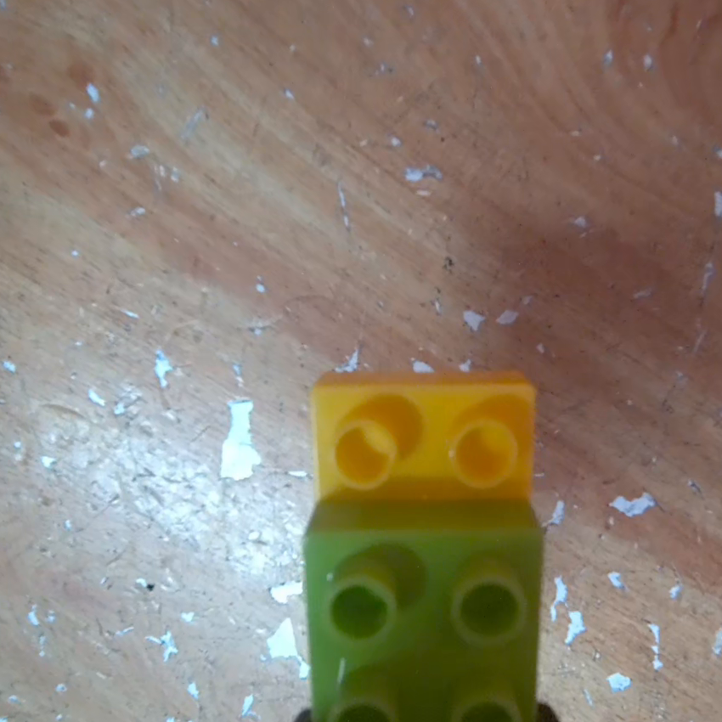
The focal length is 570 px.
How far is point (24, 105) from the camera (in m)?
0.124
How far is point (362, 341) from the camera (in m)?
0.137
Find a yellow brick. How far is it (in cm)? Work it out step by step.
Pixel: (411, 437)
Edge pixels: (314, 437), (532, 436)
Span in the image = √((532 - 314)² + (437 - 436)²) = 218 px
Physical span ≈ 2.9 cm
Distance = focal length · physical span / span in the image = 570 · 2.9 / 218 = 7.6 cm
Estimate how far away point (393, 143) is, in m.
0.127
